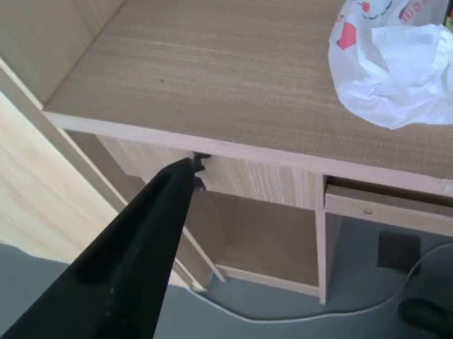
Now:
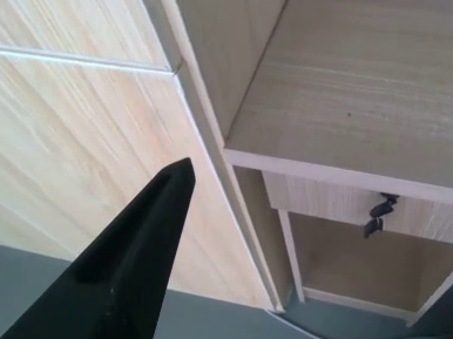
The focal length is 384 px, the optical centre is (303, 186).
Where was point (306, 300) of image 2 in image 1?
[227, 279]
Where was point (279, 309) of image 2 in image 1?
[198, 287]
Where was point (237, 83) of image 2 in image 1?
[57, 52]
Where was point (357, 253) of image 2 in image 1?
[271, 233]
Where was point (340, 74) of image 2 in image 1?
[166, 46]
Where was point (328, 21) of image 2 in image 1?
[171, 0]
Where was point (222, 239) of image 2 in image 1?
[95, 207]
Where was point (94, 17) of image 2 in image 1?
out of view
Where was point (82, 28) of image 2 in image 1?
out of view
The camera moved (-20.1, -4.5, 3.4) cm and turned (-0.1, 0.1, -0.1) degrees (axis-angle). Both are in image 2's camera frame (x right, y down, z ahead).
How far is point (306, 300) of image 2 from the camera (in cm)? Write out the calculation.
In image 1: (227, 279)
Lens distortion: small
Corrected for the turn = (227, 279) rotated by (0.1, -0.1, 0.1) degrees = (226, 278)
Disparity in x = 226 - 306 = -80 px
Pixels from centre = 226 - 303 = -77 px
Depth = (focal length × move right - pixels from centre × move ahead) / disparity = (384 × (-20.1) - (-77) × 3.4) / (-80) = (-7718.4 - (-261.8)) / (-80) = -7456.6 / (-80) = 93.2 cm
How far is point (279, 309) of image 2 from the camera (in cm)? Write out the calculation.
In image 1: (198, 287)
Lens distortion: small
Corrected for the turn = (198, 287) rotated by (0.1, -0.1, 0.1) degrees = (197, 286)
Disparity in x = 197 - 279 = -82 px
Pixels from centre = 197 - 303 = -106 px
Depth = (focal length × move right - pixels from centre × move ahead) / disparity = (384 × (-20.1) - (-106) × 3.4) / (-82) = (-7718.4 - (-360.4)) / (-82) = -7358 / (-82) = 89.7 cm
